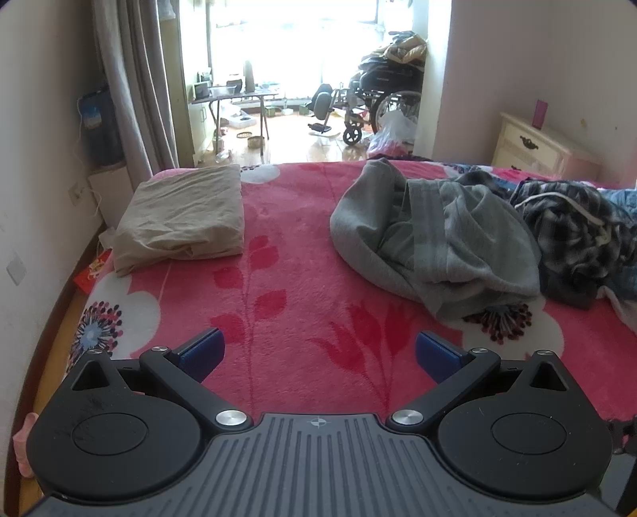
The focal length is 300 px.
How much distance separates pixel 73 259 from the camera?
39.72 inches

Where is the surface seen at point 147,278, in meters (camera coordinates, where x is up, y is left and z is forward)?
(-0.024, 0.260, 0.400)

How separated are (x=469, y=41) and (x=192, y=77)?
66.58 inches

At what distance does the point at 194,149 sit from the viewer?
171.3cm

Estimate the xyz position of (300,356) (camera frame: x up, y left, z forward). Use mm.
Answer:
(-105, 22, 322)

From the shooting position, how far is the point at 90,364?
0.240 ft

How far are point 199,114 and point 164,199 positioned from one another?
1653 millimetres

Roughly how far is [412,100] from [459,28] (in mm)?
659

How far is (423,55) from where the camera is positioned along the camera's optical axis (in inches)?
57.73

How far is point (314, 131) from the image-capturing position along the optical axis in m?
2.310

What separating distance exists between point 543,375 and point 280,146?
7.400ft

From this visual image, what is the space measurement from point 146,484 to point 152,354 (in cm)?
5.9

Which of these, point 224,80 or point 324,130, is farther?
point 324,130

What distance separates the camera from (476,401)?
63mm

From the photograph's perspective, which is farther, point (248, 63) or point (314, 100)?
point (314, 100)

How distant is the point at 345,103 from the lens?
6.499ft

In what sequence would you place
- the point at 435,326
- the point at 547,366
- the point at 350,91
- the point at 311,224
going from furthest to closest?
the point at 350,91 → the point at 311,224 → the point at 435,326 → the point at 547,366

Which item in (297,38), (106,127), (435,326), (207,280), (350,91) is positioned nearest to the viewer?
(435,326)

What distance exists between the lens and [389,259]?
1.365ft

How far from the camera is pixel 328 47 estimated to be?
239.8cm

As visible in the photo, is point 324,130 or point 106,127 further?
point 324,130

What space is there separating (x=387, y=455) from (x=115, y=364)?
0.289 feet

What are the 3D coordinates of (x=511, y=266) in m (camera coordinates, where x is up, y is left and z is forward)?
(-0.006, -0.244, 0.326)
